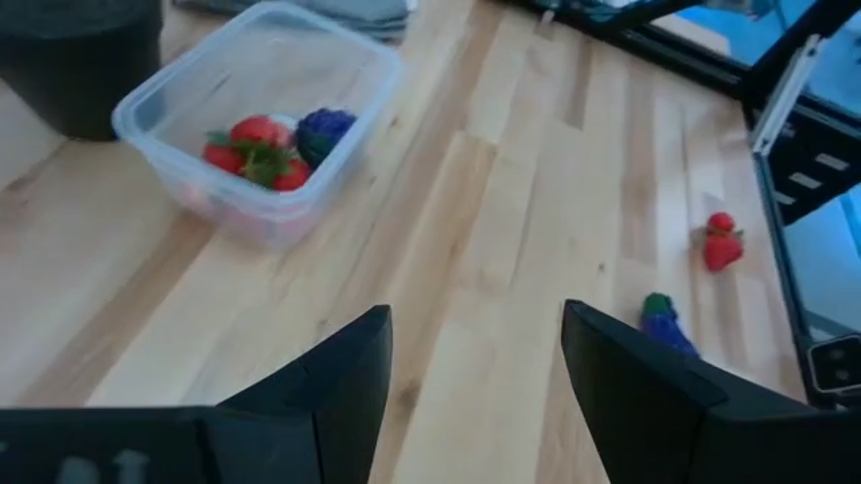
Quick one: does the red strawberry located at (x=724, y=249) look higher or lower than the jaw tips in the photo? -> Higher
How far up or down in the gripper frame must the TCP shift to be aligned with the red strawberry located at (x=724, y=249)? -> 88 millimeters down
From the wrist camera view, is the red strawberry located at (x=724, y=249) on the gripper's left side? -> No
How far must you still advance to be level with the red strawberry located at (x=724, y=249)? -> Around 290 millimeters
